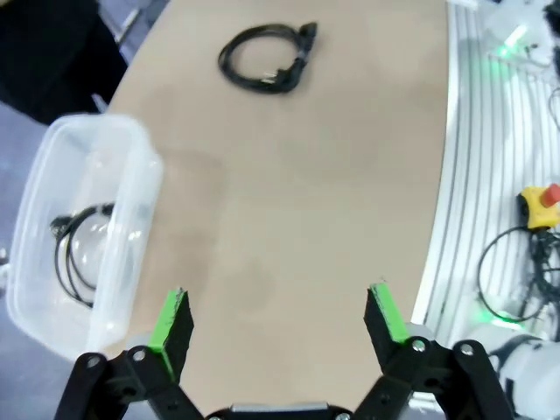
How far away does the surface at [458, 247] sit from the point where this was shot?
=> 21.2 inches
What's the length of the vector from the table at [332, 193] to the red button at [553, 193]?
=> 17.1 inches
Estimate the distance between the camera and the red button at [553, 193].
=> 16.9 inches
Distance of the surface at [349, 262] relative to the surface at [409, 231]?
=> 3.7 inches
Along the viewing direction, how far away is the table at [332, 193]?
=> 17.3 inches
